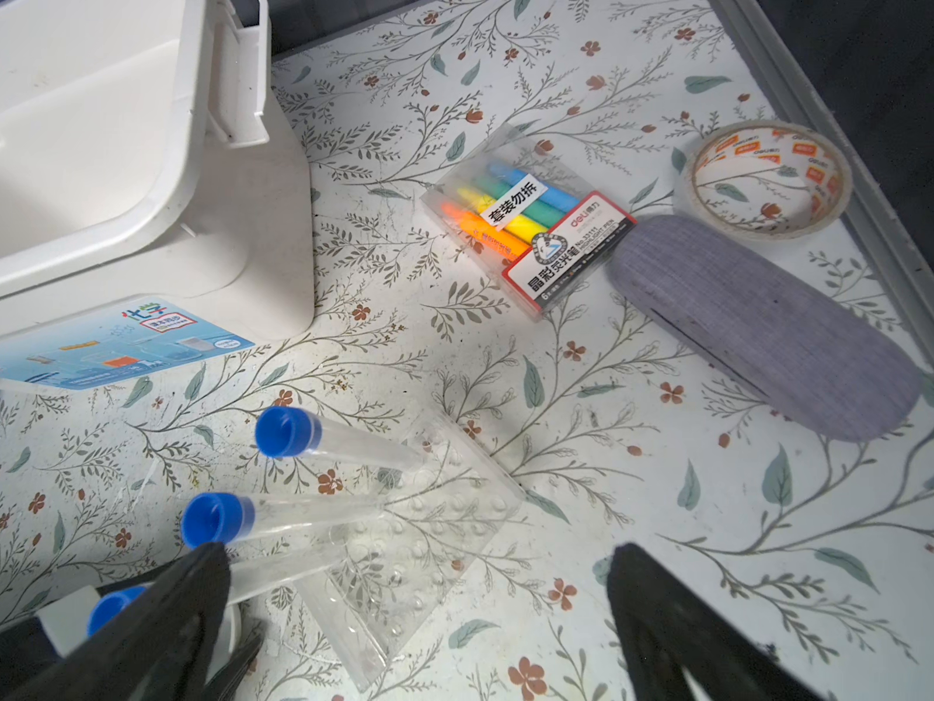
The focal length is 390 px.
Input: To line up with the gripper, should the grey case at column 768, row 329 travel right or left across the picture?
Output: left
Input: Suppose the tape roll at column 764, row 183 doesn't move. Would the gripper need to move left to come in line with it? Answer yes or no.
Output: no
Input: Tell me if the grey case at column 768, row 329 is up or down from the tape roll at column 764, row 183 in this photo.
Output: down
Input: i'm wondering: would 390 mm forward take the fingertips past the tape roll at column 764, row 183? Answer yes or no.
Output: yes
